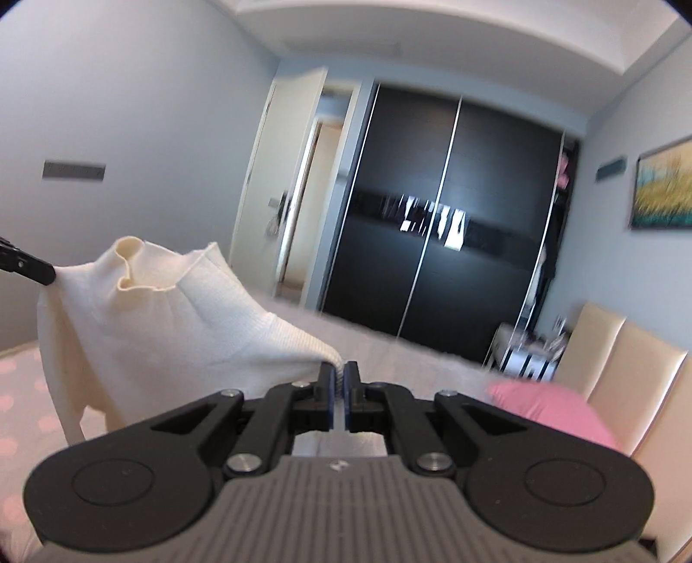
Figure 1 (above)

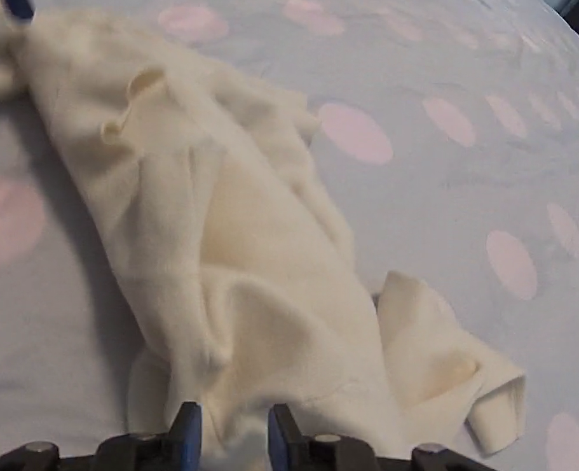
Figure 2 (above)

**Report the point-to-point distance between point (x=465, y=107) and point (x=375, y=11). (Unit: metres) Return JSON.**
{"answer_m": 0.15}

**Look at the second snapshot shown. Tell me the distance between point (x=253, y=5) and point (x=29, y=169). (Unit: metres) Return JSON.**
{"answer_m": 0.26}

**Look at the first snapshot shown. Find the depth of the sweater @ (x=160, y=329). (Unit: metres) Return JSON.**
{"answer_m": 0.13}

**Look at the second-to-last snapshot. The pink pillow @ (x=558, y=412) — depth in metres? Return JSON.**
{"answer_m": 0.78}

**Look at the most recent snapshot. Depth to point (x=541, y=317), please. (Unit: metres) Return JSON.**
{"answer_m": 0.33}

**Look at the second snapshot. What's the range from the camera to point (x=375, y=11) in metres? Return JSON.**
{"answer_m": 0.48}

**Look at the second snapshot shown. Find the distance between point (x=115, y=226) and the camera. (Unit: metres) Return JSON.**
{"answer_m": 0.18}

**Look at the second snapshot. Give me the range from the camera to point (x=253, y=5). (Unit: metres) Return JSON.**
{"answer_m": 0.40}

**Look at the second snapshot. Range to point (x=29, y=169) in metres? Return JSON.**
{"answer_m": 0.24}

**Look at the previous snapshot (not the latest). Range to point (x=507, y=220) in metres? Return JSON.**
{"answer_m": 2.17}

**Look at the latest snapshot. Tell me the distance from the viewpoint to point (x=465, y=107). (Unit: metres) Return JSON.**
{"answer_m": 0.44}

